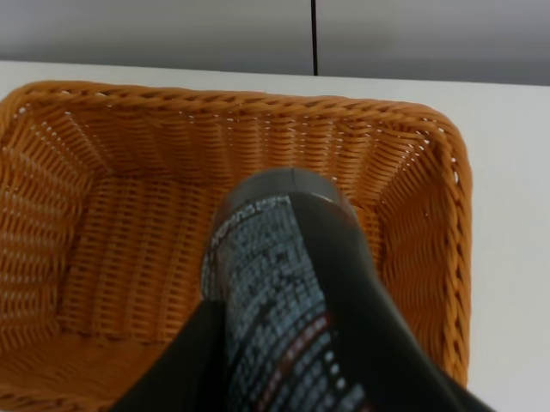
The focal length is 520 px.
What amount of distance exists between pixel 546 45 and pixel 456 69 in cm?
6.9

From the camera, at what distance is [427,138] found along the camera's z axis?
1.007 feet

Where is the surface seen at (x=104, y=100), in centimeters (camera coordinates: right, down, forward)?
(-10.7, -6.9, 33.1)

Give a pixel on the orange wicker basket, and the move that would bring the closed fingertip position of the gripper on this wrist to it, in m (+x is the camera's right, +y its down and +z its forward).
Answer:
(412, 215), offset (0.082, -0.027, 0.207)

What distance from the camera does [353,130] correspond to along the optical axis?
31.8cm

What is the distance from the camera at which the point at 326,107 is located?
31.1cm

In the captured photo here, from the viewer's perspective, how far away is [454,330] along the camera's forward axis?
10.55 inches

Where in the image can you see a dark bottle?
(292, 300)

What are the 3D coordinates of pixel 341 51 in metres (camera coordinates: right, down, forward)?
(0.057, -0.132, 0.433)

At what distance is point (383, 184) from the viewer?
34.9 cm

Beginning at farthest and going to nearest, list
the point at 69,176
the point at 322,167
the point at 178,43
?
the point at 178,43 → the point at 69,176 → the point at 322,167

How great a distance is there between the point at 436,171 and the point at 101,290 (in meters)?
0.237

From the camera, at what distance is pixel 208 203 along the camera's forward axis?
381 millimetres

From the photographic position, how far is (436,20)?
38.9cm

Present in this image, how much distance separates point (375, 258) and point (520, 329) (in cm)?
10.6

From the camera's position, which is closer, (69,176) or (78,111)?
(78,111)

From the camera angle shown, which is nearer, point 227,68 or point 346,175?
point 346,175

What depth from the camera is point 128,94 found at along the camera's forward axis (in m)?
0.329

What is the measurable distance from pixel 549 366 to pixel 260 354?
0.333 m
